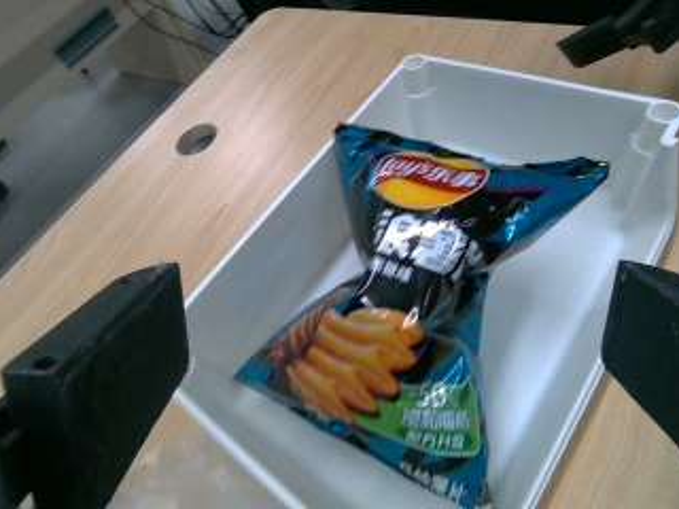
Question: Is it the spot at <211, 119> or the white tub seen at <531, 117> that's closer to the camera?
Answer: The white tub seen at <531, 117>, I think.

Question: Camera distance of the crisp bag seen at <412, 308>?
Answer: Looks like 0.21 m.

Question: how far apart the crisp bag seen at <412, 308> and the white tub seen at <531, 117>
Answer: roughly 0.20 m

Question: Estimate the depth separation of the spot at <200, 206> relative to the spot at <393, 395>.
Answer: Just about 0.23 m.

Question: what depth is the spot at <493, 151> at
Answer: Roughly 0.37 m from the viewpoint.

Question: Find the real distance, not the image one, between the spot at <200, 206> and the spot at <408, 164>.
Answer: Roughly 0.26 m.

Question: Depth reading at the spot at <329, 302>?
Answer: 0.23 m, roughly.

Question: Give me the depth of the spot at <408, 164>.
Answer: 0.25 m from the camera.

